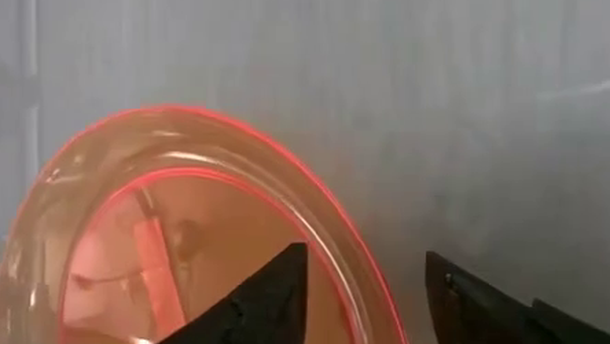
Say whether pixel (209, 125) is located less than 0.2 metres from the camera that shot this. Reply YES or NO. YES.
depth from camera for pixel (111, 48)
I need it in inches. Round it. Maybe 7 inches.
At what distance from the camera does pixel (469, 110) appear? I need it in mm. Roughly 105 millimetres.
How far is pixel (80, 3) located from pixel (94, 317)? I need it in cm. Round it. It comes to 12 centimetres.
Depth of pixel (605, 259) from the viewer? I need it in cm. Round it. It's 9 centimetres away.
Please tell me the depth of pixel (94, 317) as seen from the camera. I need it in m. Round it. Roughly 0.16 metres from the viewpoint.
